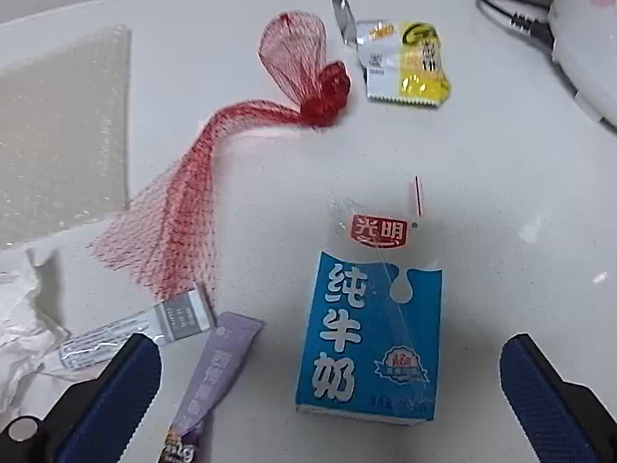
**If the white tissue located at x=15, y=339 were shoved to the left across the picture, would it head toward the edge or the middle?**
The edge

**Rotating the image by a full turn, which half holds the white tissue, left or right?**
Left

